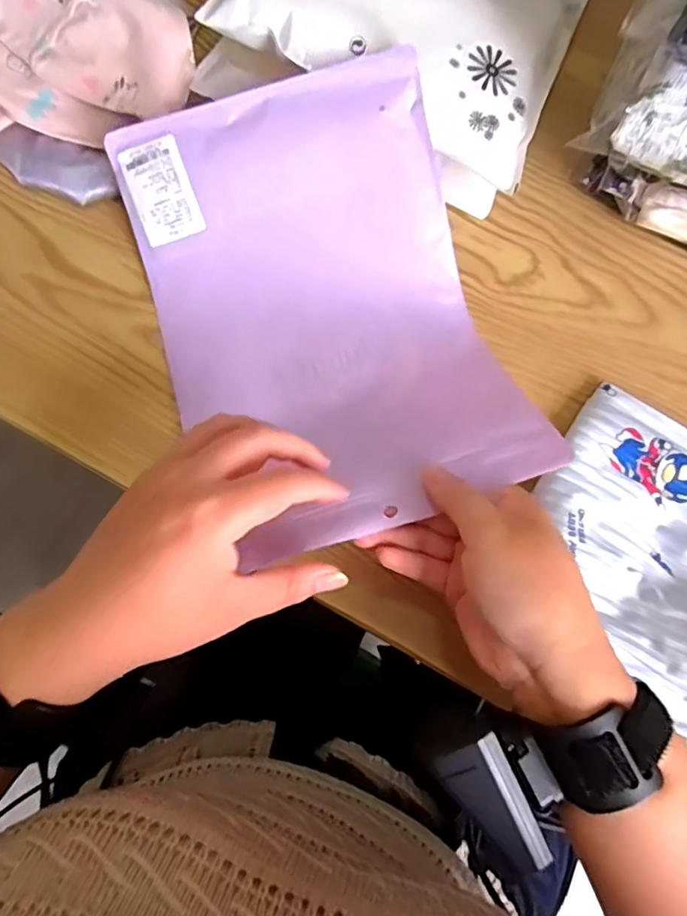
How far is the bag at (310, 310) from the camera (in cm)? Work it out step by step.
Edge pixels: (246, 90), (408, 524)
Real size ≈ 28.4 cm
Apparent size = √((408 - 246)² + (524 - 90)²) = 463 px
Focal length ≈ 590 px
Depth = focal length × real size / apparent size = 590 × 28.4 / 463 = 36.2 cm
